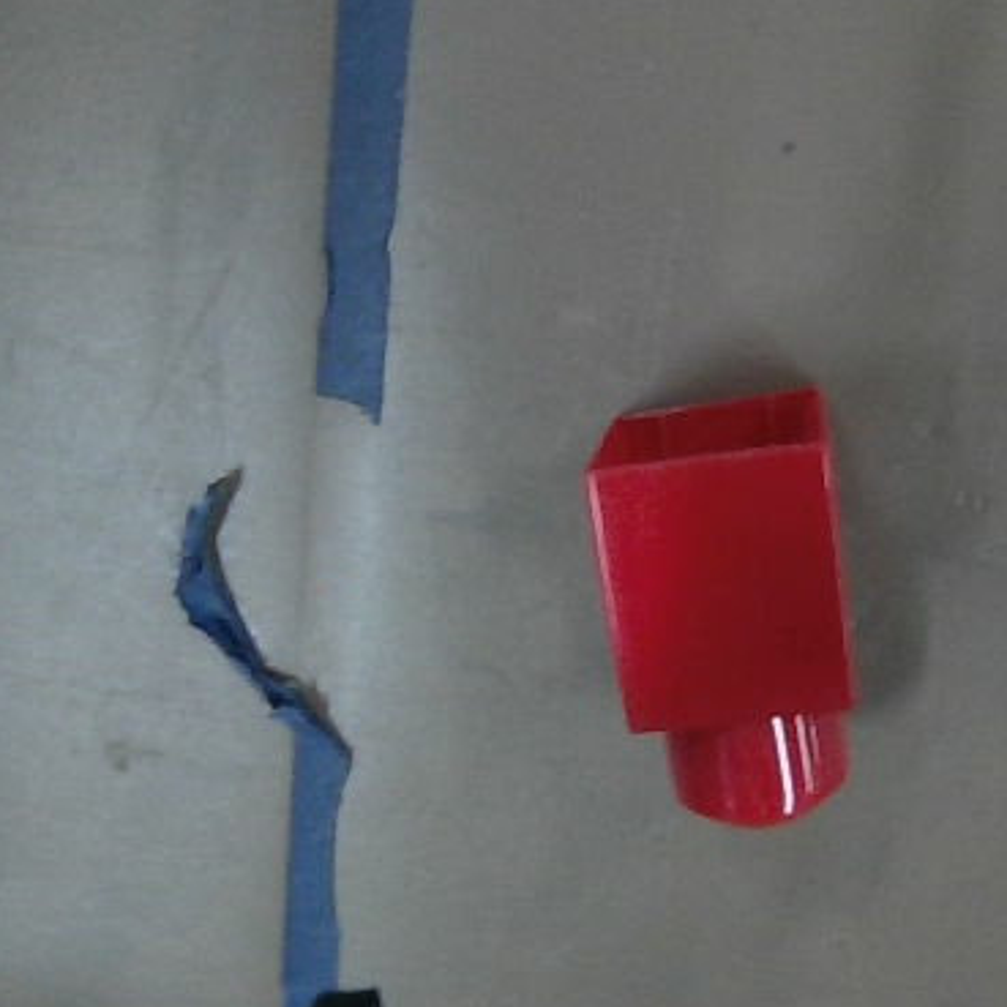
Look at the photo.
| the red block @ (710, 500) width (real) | 3.0 centimetres. |
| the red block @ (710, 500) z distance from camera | 15.8 centimetres. |
